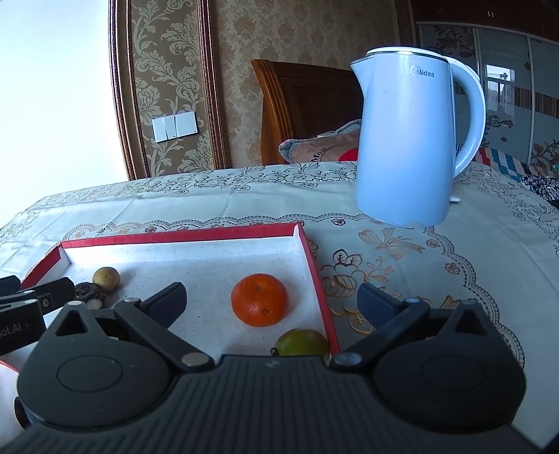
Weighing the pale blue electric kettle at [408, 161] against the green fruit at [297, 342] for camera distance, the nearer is the green fruit.
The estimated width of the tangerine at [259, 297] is 4.3 cm.
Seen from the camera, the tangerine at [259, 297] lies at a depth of 18.4 cm.
